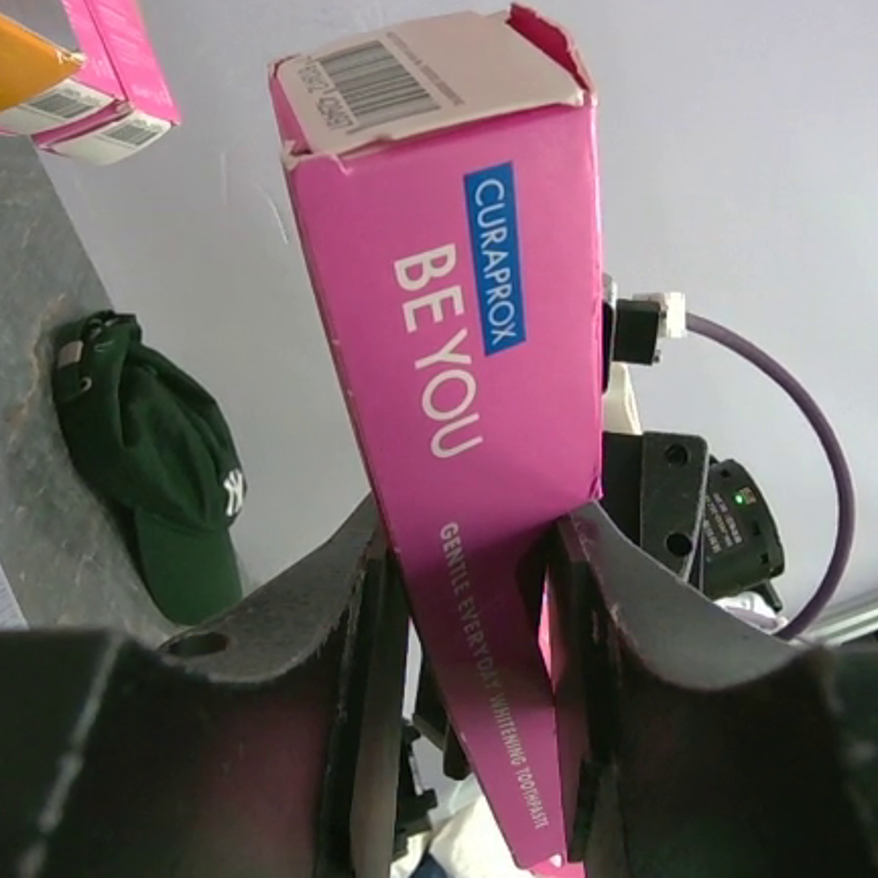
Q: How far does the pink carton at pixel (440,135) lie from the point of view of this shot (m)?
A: Around 0.075 m.
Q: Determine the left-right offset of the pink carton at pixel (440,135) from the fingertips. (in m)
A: 0.003 m left.
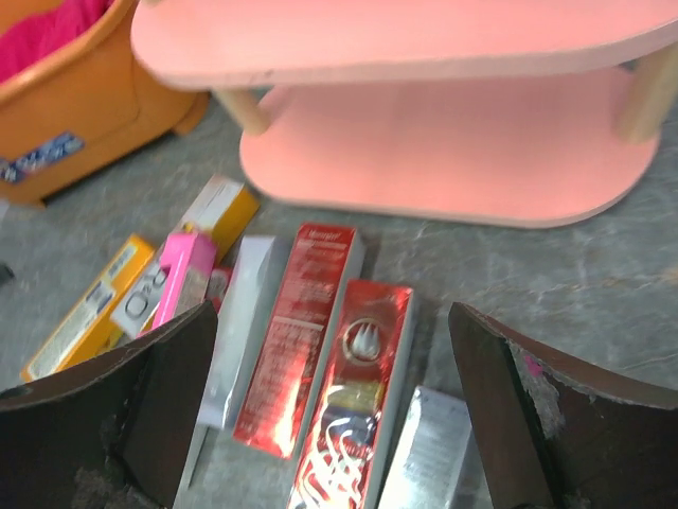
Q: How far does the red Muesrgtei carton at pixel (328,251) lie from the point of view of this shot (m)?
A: Around 0.365 m.
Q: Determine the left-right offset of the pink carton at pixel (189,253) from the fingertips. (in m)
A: 0.129 m left.
